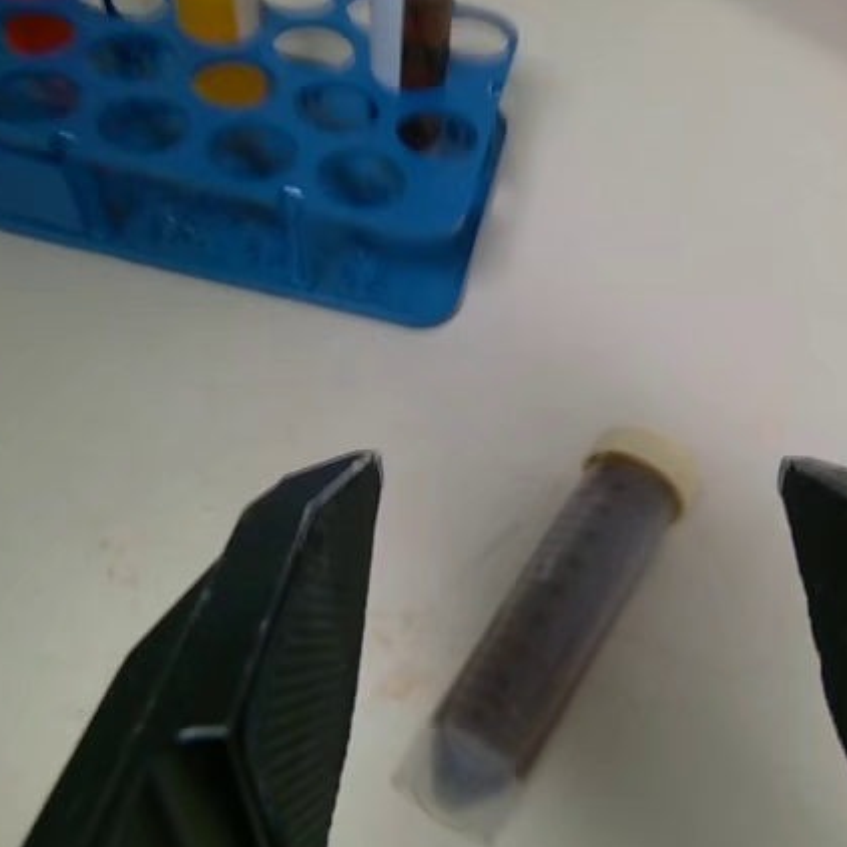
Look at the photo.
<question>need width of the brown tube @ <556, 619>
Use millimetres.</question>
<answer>About 27 millimetres.</answer>
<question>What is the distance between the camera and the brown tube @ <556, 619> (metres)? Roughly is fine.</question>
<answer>About 0.20 metres from the camera.</answer>
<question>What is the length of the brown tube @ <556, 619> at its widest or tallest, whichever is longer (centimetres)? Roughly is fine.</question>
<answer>Around 12 centimetres long.</answer>
